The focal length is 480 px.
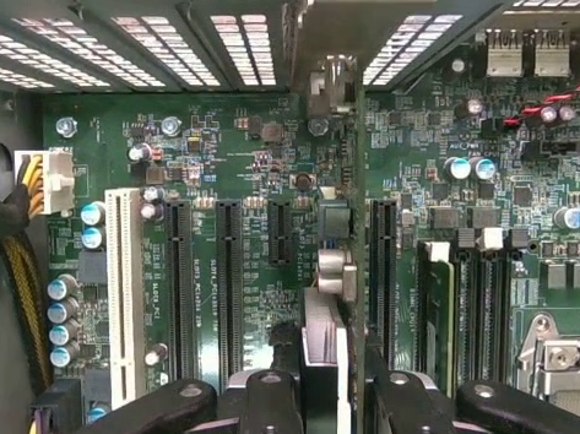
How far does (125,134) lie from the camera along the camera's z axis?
0.629 feet

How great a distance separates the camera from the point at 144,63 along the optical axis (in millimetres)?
140

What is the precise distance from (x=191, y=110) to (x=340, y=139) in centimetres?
6.0

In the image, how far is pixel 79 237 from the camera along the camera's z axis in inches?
7.66

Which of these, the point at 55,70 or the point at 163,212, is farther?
the point at 163,212

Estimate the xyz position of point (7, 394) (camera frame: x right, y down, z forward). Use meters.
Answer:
(-0.105, 0.066, 0.182)

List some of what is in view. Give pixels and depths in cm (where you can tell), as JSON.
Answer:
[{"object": "green motherboard", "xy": [223, 146], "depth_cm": 19.2}, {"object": "gpu", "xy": [329, 346]}]

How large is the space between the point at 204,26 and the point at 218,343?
0.13 metres

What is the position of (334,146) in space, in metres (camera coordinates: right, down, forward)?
(0.018, -0.028, 0.192)

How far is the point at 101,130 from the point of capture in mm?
191

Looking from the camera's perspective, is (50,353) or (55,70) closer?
(55,70)

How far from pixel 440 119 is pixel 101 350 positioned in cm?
16.6

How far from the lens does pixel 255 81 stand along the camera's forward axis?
0.553 ft

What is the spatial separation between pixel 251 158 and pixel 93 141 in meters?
0.06

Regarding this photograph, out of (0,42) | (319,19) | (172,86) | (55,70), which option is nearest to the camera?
(319,19)

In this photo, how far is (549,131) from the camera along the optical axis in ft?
0.62

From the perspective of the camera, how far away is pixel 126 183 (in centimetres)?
19.3

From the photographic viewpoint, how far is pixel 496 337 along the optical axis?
7.73 inches
